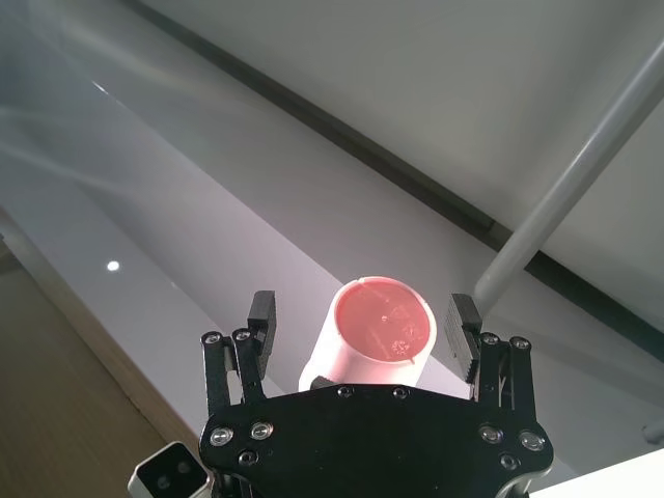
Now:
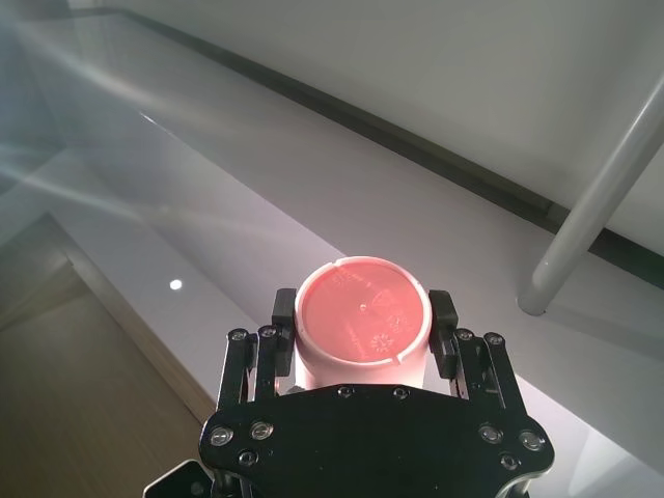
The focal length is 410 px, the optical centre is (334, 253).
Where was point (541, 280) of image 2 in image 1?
[482, 292]
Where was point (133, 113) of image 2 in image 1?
[91, 86]
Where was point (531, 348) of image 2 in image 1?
hidden
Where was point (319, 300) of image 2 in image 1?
[348, 310]
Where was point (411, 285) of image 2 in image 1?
[418, 302]
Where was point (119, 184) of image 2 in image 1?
[64, 156]
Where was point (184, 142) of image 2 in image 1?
[147, 124]
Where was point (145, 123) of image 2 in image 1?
[105, 99]
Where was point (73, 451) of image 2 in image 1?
out of view
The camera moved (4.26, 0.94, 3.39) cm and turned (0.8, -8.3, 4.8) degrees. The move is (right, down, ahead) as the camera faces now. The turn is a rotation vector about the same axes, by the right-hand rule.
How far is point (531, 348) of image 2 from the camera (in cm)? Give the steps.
In image 1: hidden, so can't triangulate
Depth ≈ 62.5 cm
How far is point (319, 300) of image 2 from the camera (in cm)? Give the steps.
In image 1: (348, 310)
Lens distortion: small
Without the rotation = (348, 310) rotated by (-0.8, 8.3, -4.8) degrees = (413, 313)
Disparity in x = 413 - 319 = 94 px
Pixels from centre = 413 - 334 = 79 px
Depth = (focal length · move right - pixels from centre · move ahead) / disparity = (410 · 4.26 - 79 · 3.39) / 94 = (1746.6 - 267.81) / 94 = 1478.79 / 94 = 15.7 cm
